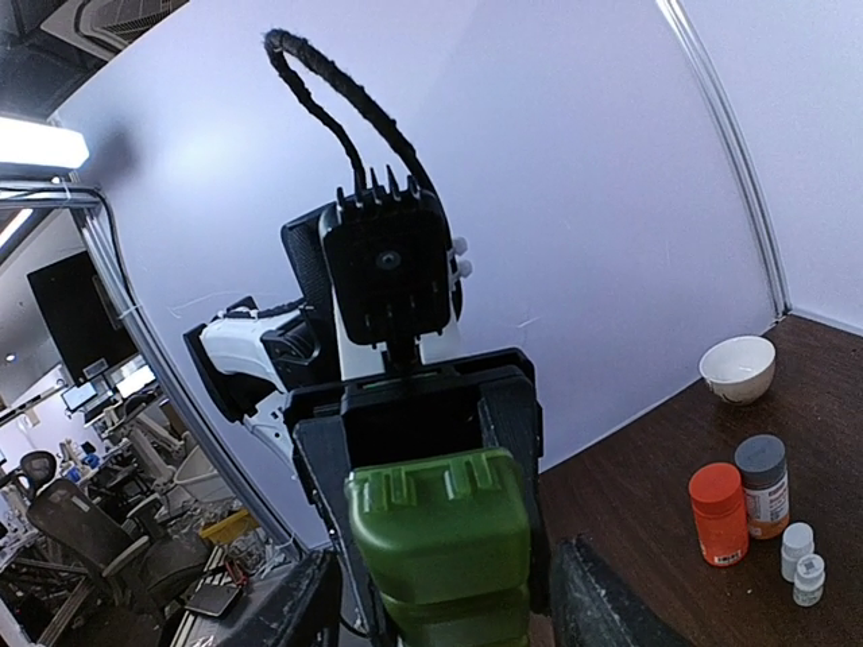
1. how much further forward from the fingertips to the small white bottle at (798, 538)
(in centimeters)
12.0 centimeters.
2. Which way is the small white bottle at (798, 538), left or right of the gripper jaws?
It's right for the small white bottle at (798, 538).
